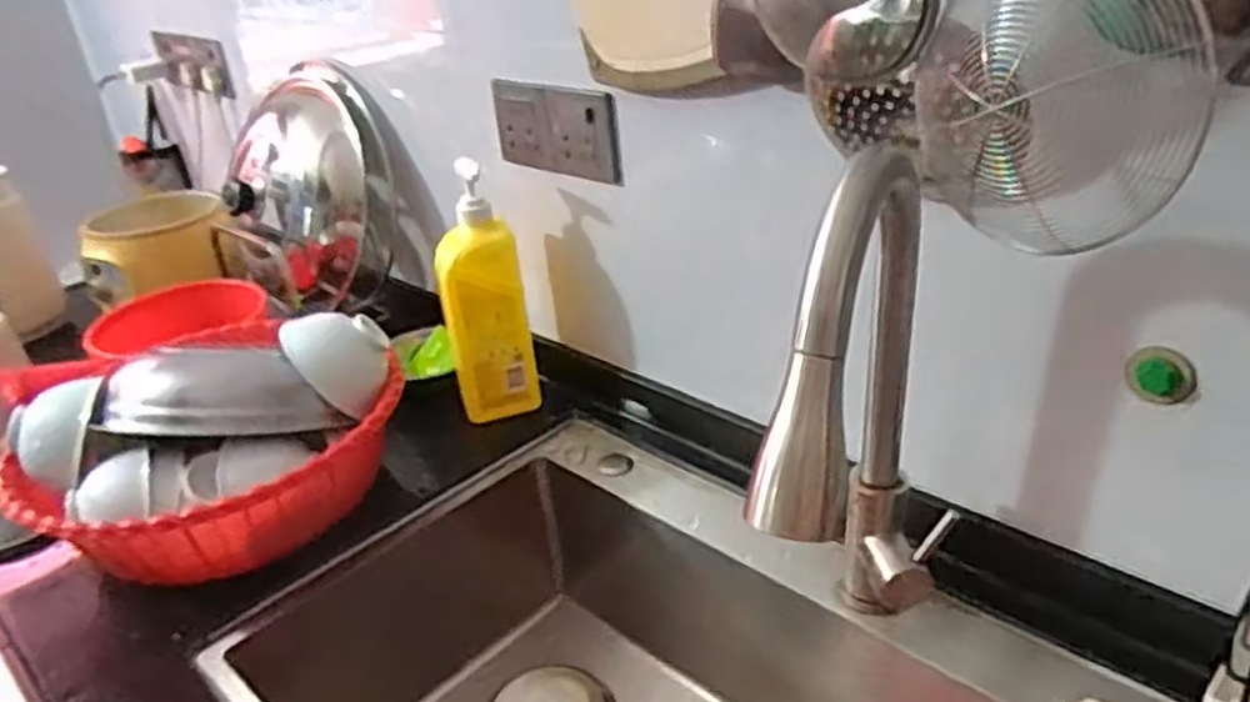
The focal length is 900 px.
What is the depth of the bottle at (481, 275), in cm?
95.1
